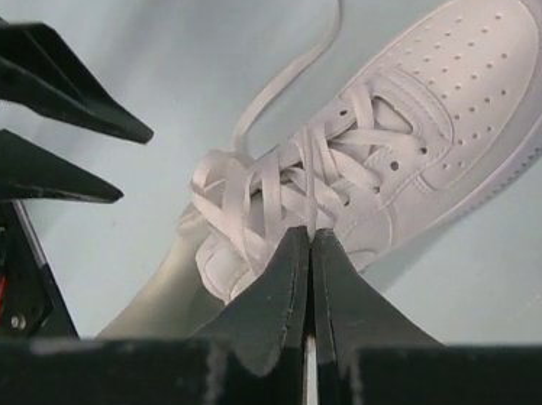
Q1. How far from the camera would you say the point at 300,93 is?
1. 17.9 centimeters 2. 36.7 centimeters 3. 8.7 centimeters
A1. 2.

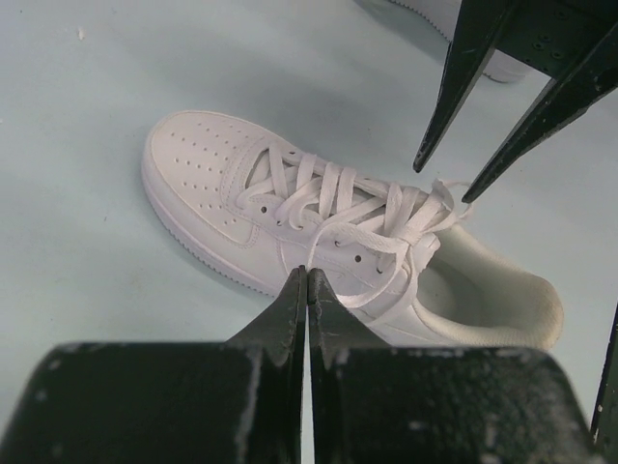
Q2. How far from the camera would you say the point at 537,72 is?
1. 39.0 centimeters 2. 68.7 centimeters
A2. 1.

